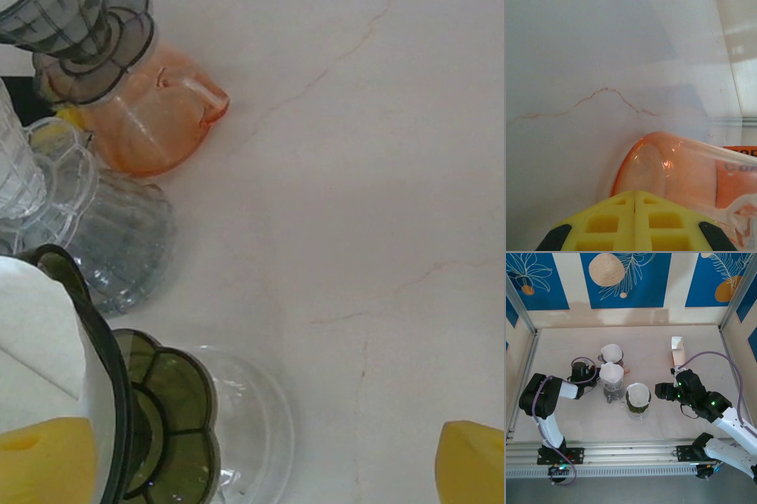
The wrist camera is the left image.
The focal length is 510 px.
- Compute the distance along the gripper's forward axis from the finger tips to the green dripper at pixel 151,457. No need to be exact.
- 84 mm
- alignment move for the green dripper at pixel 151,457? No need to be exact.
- 47 mm left and 96 mm down
